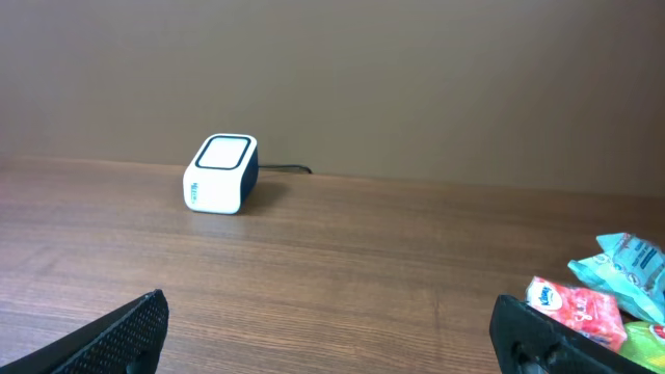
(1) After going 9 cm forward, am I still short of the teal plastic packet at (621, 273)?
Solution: Yes.
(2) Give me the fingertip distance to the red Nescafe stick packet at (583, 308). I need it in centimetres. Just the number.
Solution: 32.4
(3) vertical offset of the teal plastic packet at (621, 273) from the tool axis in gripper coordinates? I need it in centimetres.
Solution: 14.3 down
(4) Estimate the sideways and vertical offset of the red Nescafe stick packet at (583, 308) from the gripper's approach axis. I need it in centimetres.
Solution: 23.2 to the right; 15.8 down
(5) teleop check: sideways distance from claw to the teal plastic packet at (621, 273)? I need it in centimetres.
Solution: 28.5 to the right
